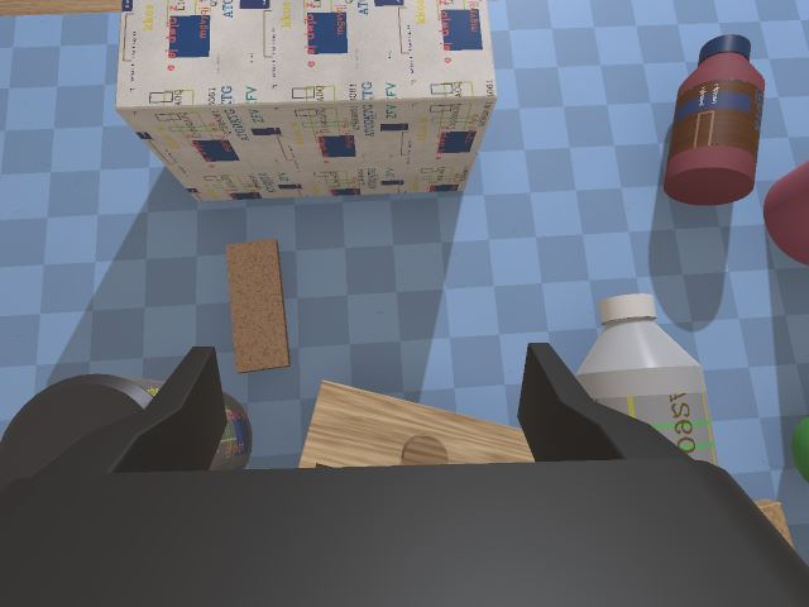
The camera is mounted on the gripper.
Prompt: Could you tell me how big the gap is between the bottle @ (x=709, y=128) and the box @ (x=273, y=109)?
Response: approx. 5.1 inches

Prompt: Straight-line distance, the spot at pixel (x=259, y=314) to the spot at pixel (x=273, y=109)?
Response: approx. 5.0 inches

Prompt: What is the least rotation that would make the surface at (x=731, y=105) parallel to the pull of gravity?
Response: approx. 78°

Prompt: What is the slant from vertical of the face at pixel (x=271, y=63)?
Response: approx. 90°

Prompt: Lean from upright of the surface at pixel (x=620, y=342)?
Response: approx. 37°

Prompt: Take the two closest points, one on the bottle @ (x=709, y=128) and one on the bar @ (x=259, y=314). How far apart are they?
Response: approx. 10.0 inches

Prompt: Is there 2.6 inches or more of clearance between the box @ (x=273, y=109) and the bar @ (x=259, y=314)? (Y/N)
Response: N

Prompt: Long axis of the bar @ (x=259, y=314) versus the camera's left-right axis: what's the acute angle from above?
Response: approx. 82°

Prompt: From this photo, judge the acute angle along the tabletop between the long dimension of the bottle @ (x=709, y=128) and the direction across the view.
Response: approx. 76°

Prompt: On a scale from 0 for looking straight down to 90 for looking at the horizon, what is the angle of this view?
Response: approx. 12°

